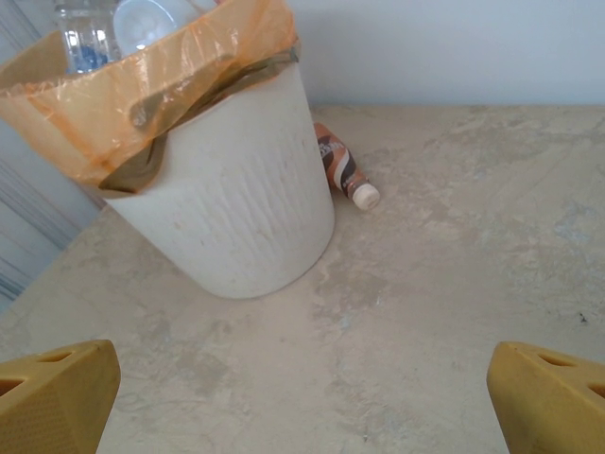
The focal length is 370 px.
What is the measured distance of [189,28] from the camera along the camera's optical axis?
233 mm

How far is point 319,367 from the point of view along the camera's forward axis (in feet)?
1.225

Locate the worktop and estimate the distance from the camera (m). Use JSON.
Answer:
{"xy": [425, 313], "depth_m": 0.377}

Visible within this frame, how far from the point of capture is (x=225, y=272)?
1.292 ft

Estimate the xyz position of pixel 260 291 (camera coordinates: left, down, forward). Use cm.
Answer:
(4.7, 7.8, 43.6)

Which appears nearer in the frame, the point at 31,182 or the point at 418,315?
the point at 418,315

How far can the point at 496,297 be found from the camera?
36.5 cm

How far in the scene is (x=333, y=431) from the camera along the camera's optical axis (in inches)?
13.03

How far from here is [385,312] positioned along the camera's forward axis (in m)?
0.391

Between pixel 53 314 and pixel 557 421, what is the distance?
2.113ft

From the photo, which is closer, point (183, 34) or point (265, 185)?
point (183, 34)

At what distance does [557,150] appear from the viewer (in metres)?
0.462

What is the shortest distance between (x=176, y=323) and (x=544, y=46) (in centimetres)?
59.6

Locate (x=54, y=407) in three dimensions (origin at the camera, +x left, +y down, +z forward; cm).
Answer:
(4.8, 3.6, 7.2)

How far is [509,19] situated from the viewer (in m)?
0.480

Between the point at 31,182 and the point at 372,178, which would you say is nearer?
the point at 372,178

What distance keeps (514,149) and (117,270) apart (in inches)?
23.38

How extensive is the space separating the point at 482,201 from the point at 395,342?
206mm
